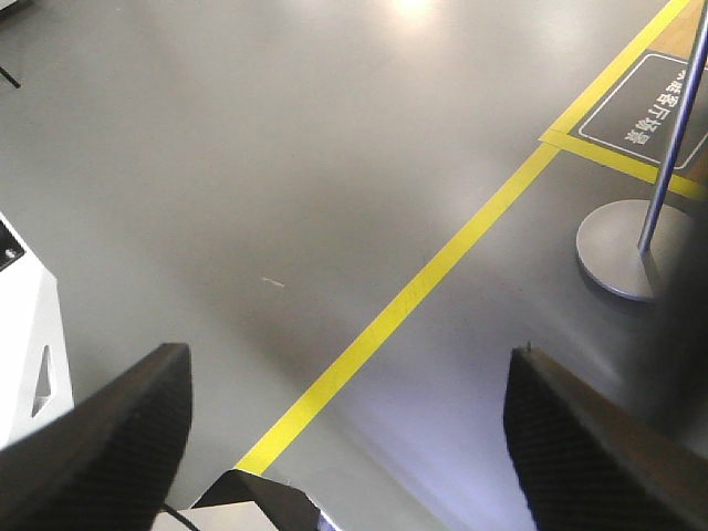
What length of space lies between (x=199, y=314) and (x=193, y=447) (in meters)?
0.320

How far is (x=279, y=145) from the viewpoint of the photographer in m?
1.666

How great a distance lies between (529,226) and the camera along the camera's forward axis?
4.330 feet

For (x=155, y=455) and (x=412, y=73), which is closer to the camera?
(x=155, y=455)

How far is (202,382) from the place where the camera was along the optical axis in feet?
3.902

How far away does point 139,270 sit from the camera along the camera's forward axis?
4.703 ft

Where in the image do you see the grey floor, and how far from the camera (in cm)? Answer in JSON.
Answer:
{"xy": [221, 166], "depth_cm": 164.9}

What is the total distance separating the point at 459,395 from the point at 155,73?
1.677 metres

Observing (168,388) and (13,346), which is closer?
(168,388)

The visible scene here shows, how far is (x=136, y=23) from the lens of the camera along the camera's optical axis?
7.772ft

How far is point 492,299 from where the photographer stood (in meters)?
1.212

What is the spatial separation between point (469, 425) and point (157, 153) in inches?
50.36

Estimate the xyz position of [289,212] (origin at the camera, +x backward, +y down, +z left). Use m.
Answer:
(-1.474, -0.096, 0.174)

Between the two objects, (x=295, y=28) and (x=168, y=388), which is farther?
(x=295, y=28)

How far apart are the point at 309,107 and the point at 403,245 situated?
2.189 feet

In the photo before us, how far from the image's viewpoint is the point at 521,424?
0.112m

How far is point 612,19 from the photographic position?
1.778 m

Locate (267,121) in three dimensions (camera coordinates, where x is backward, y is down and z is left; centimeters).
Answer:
(-175.4, -41.0, 27.8)
